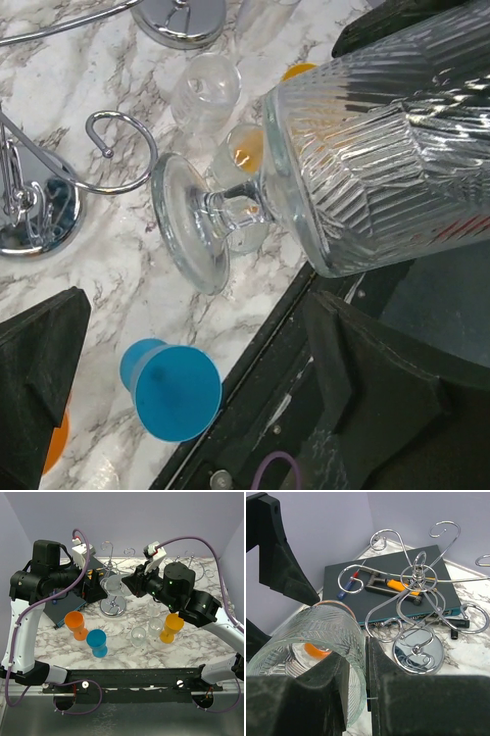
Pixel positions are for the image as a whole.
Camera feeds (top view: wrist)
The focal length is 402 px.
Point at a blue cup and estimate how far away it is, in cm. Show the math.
Location: (175, 390)
Edge pixels: (134, 405), (216, 366)
Size in pixels = √((216 - 134)² + (405 - 366)²) = 91 px
Actual size ≈ 8.2 cm
Distance = focal length × actual size / size in pixels = 402 × 8.2 / 91 = 36.2 cm
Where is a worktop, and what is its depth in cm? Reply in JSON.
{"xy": [119, 267], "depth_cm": 52.5}
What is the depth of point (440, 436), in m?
0.063
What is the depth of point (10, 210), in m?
0.454
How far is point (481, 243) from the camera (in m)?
0.711
